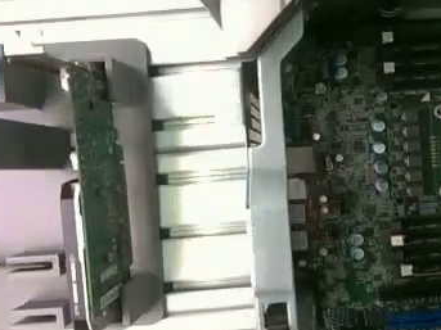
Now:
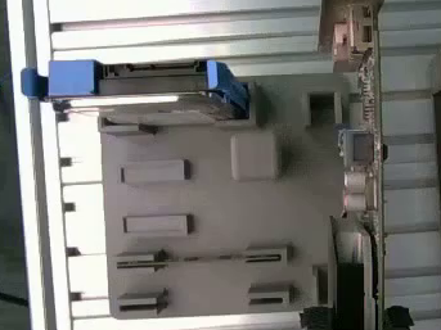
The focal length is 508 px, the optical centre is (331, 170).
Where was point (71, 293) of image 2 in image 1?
out of view
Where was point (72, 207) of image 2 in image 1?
out of view
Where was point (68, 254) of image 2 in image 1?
out of view
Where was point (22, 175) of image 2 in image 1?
out of view
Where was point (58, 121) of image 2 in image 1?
out of view
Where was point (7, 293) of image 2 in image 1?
out of view
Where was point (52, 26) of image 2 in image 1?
out of view
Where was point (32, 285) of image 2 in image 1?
out of view
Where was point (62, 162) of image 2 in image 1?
out of view
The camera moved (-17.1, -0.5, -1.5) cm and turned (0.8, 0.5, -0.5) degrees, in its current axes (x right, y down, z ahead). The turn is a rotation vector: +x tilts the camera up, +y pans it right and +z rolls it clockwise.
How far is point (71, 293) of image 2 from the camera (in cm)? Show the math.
Match in image 1: out of view, so can't triangulate
Estimated depth ≈ 38.3 cm
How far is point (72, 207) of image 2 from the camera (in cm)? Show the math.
Match in image 1: out of view, so can't triangulate
Estimated depth ≈ 38.2 cm
